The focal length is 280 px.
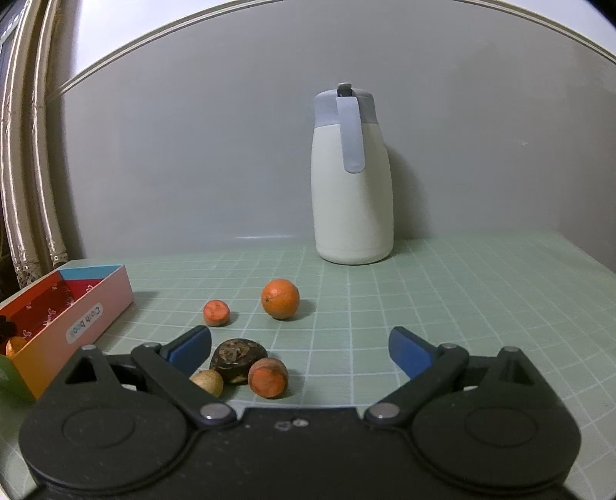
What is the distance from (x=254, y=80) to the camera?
0.477 meters

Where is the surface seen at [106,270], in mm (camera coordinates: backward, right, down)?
(-362, -295, 12)

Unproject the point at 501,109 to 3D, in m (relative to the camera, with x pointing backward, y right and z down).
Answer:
(-0.409, 0.403, -0.308)

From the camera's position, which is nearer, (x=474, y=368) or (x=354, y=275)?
(x=474, y=368)

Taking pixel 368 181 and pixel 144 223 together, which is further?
pixel 144 223

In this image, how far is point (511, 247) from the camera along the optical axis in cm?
42.9

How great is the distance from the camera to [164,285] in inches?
16.82

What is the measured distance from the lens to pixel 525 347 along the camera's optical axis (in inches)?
7.86

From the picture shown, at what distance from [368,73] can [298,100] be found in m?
0.144

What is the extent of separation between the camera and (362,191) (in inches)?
15.29

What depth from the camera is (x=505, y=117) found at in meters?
0.413

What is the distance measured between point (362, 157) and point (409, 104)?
237mm

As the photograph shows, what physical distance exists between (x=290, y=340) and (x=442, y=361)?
0.684ft

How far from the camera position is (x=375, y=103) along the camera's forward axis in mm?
459

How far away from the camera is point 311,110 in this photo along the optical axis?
48.4 cm

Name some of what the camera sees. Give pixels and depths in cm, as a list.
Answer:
- small orange-red fruit (216,312): 30.4 cm
- box (92,312): 27.4 cm
- grey lid (326,111): 37.4 cm
- dark brown fruit (239,358): 21.4 cm

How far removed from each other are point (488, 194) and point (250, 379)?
1.796 ft

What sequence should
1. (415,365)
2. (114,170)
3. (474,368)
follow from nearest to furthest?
1. (474,368)
2. (415,365)
3. (114,170)
